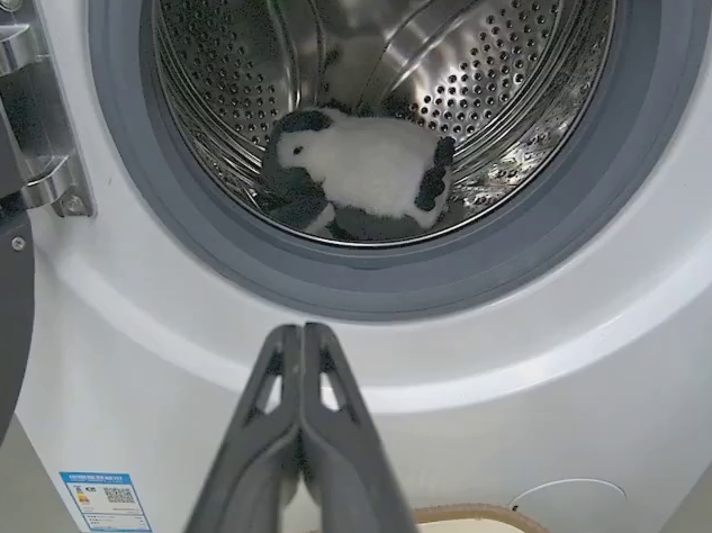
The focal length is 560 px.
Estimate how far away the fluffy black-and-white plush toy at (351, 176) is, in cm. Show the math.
True span: about 21.6 cm
Edges: (263, 162), (449, 192)
Span in pixels = sqrt((449 - 263)^2 + (192 - 162)^2) = 188 px
Depth = focal length * true span / span in pixels = 560 * 21.6 / 188 = 64.3 cm
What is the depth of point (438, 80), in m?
0.698
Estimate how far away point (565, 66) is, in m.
0.664
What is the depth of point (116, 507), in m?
0.579
